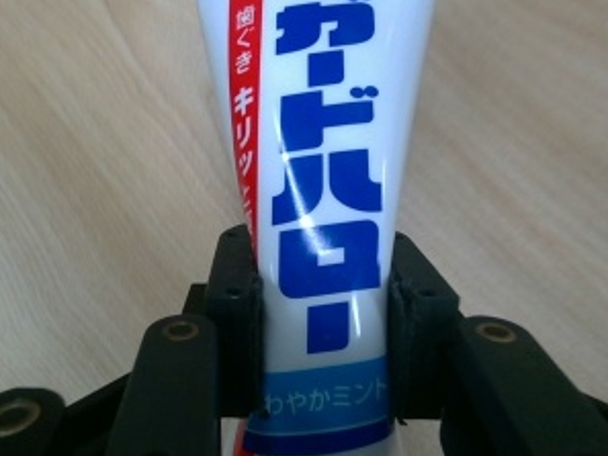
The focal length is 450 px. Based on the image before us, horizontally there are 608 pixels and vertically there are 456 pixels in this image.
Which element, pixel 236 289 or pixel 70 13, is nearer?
pixel 236 289

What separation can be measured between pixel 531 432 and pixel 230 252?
0.058m

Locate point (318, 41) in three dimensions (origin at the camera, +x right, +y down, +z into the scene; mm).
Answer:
(3, -35, 84)

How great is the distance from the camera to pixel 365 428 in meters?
0.080

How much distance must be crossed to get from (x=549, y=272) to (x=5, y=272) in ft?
0.548

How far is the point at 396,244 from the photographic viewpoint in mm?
95

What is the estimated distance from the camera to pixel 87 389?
0.422ft

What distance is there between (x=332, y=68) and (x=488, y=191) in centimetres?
7.7

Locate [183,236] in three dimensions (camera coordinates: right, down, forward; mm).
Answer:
(-38, 3, 137)

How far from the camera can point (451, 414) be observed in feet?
0.237

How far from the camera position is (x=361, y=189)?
83 mm

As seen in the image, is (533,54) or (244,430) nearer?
(244,430)

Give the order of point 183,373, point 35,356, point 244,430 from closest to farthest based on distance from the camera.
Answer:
point 183,373, point 244,430, point 35,356

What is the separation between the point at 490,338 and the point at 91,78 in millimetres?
142

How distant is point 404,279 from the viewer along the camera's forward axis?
80 millimetres

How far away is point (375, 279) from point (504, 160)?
81 millimetres

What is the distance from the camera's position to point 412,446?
0.378ft

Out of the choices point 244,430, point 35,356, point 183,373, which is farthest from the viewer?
point 35,356

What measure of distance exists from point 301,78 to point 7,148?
115 millimetres

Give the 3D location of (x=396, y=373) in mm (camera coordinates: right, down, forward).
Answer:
(16, 26, 80)

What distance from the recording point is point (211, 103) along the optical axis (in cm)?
14.4

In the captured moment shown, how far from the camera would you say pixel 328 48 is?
84mm
